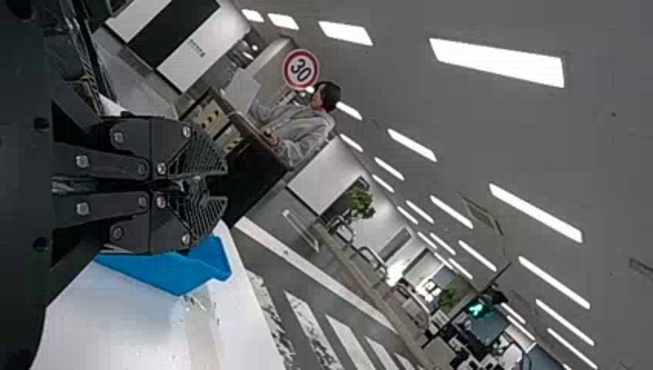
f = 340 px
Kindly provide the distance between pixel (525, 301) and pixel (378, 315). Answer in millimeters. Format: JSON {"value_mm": 3768}
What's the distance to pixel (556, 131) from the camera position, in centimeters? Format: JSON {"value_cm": 278.0}
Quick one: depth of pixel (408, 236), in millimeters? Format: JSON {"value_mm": 8260}
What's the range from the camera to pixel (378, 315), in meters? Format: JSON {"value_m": 6.276}
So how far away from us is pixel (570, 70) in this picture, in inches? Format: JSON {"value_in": 87.5}
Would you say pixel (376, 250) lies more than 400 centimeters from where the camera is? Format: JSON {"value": true}
